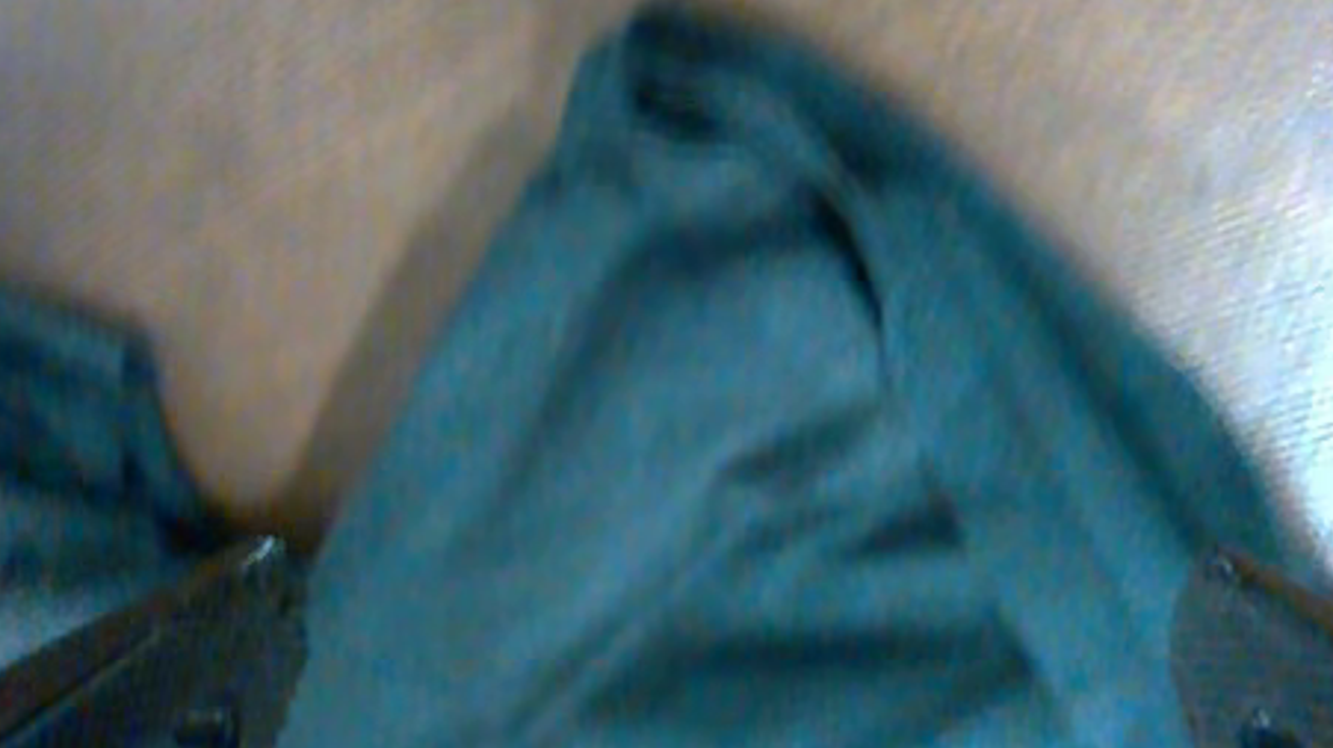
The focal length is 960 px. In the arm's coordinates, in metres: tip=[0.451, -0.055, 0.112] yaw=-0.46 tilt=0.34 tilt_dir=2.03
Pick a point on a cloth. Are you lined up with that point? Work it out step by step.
Cloth: at (808, 483)
Spot straight below the gripper: (890, 286)
Offset right in the picture ≈ -0.018 m
Offset up in the picture ≈ -0.049 m
Picture right, in the arm's axes = (cos(yaw), sin(yaw)) = (cos(-0.46), sin(-0.46)) = (0.896, -0.444)
Picture up, in the arm's axes = (-sin(yaw), cos(yaw)) = (0.444, 0.896)
Move = offset right · picture right + offset up · picture up = -0.018 · (0.896, -0.444) + (-0.049) · (0.444, 0.896) = (-0.038, -0.036) m
Target = tip + move = (0.451, -0.055) + (-0.038, -0.036) = (0.413, -0.091) m
Length of the move = √((-0.038)² + (-0.036)²) = 0.052 m
Lined up (within 0.02 m)? 0.052 ≥ 0.02, so no
